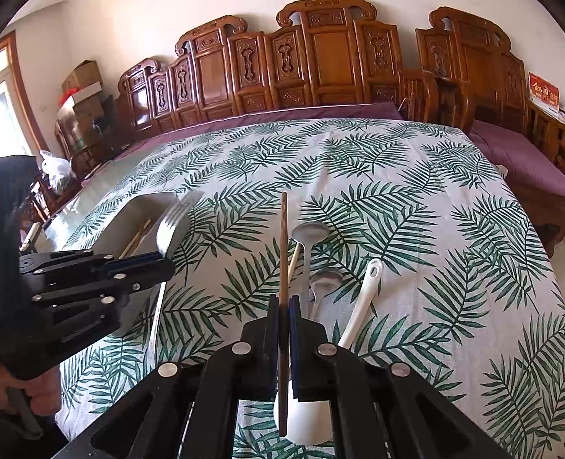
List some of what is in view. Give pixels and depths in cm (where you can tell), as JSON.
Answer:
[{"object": "grey tray", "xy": [132, 224], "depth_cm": 33.3}, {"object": "dark wooden chopstick", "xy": [284, 251]}]

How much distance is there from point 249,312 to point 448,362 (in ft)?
0.611

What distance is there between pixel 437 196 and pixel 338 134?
0.888ft

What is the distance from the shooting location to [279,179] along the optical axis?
1.225 feet

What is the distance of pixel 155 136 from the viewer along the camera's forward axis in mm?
1490

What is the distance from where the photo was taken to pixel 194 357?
18.1 cm

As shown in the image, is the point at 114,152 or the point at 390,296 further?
the point at 114,152

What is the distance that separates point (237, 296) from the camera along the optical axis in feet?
0.739

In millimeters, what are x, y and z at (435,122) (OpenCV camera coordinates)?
(448, -325, 534)

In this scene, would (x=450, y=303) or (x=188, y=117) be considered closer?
(x=450, y=303)

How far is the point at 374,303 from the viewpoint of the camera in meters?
0.191

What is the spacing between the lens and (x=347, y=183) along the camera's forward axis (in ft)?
1.089

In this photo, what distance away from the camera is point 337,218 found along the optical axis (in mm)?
279

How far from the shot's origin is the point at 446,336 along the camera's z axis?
0.150 metres

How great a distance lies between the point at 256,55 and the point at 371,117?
2.407 feet

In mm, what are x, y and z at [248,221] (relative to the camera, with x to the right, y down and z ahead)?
(-45, -11, 309)

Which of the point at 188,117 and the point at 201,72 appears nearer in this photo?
the point at 201,72

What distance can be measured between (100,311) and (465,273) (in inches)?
11.81
